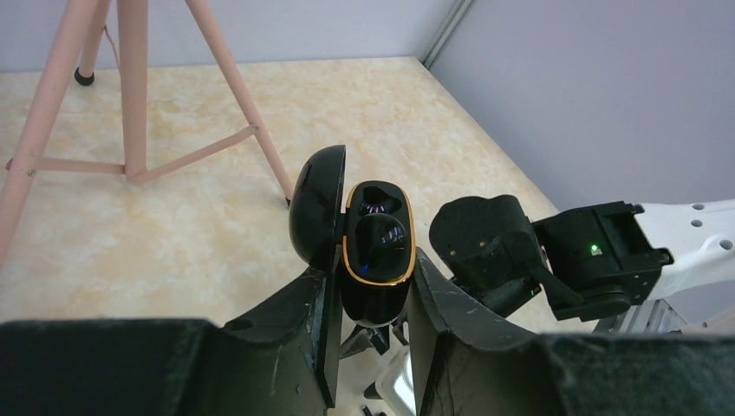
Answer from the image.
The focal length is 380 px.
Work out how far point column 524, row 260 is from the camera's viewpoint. 27.6 centimeters
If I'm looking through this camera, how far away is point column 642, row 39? 69.0 centimeters
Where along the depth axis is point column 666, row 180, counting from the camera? 73.0 centimeters
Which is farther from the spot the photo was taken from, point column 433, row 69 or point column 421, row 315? point column 433, row 69
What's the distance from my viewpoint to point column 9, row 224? 26.2 centimeters
